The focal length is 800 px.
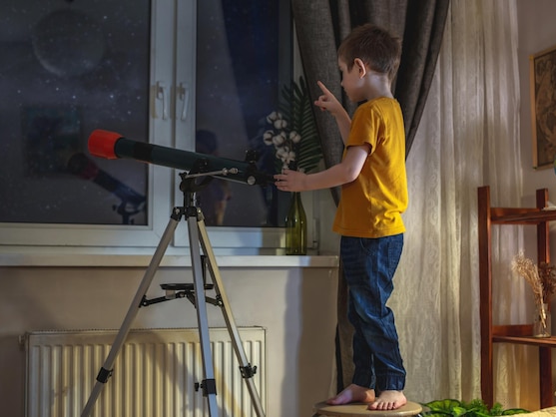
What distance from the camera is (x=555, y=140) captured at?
2.84m

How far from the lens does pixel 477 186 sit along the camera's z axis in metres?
2.98

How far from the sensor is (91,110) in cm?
290

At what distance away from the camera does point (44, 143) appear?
283 centimetres

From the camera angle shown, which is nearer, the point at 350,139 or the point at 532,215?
the point at 350,139

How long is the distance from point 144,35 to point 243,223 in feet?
2.61

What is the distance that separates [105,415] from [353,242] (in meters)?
1.04

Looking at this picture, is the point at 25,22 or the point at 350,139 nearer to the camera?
the point at 350,139

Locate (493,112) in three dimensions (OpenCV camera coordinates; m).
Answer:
(0.81, -0.36, 3.00)

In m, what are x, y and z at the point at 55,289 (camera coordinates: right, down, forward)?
(-0.73, 0.27, 2.64)

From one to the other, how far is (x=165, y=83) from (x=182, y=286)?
0.90 m

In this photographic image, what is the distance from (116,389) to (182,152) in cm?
84

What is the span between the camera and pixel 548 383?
9.19 feet

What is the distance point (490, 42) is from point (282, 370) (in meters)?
1.45

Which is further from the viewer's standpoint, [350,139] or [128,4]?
[128,4]

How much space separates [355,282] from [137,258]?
2.76 feet

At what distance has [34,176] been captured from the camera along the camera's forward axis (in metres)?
2.81

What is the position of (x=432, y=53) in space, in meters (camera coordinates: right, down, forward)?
(0.57, -0.57, 2.95)

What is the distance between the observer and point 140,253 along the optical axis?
287 centimetres

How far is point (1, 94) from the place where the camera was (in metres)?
2.78

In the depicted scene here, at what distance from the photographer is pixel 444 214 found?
9.74ft
